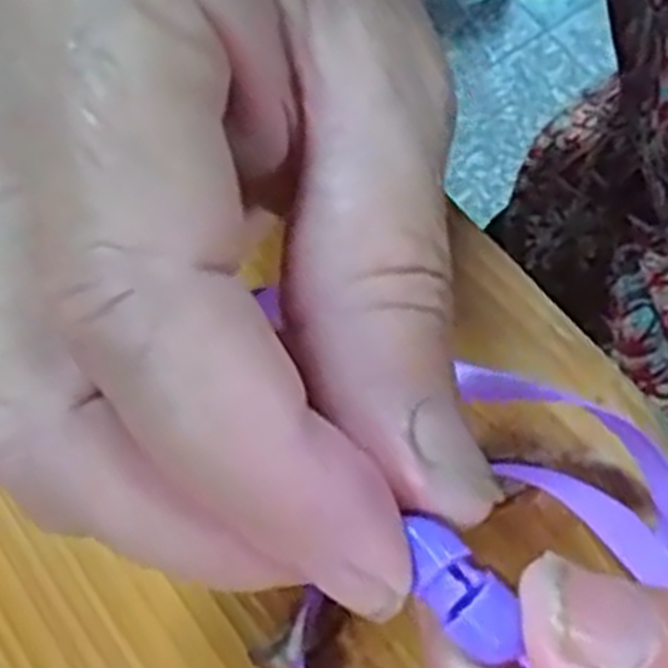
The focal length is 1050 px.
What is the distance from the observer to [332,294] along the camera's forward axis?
0.128 metres

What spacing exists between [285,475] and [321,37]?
6.0 centimetres

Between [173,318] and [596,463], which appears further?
[596,463]

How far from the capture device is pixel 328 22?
0.136 metres

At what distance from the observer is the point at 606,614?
0.378ft

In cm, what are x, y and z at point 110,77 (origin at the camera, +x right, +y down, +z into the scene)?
(-2.4, -2.7, 11.0)

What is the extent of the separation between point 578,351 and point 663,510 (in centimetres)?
4.1

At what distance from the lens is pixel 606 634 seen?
0.114 m

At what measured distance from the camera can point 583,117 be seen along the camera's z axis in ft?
1.544

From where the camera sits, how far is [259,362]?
107 mm

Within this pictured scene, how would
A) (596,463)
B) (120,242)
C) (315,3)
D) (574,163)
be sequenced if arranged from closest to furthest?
1. (120,242)
2. (315,3)
3. (596,463)
4. (574,163)

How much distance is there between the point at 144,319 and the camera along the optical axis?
0.104 m

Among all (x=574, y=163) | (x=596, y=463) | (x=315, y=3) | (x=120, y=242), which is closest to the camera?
(x=120, y=242)

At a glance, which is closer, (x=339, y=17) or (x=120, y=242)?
(x=120, y=242)

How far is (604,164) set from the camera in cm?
39.2

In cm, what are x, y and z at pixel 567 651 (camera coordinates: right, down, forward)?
(2.5, 3.4, 11.2)

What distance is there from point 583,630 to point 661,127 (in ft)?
0.772

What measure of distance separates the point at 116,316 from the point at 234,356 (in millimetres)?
12

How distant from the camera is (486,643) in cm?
11.7

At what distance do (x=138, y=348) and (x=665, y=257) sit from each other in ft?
0.891

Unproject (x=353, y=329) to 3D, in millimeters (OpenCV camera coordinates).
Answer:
(2, -1, 126)

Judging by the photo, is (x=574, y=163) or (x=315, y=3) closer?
(x=315, y=3)
